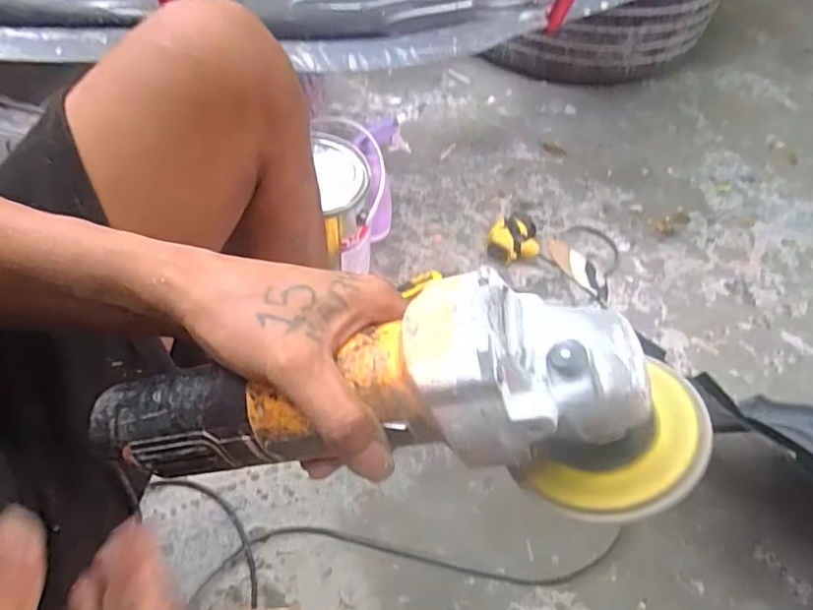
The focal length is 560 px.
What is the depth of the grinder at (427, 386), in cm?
25.4
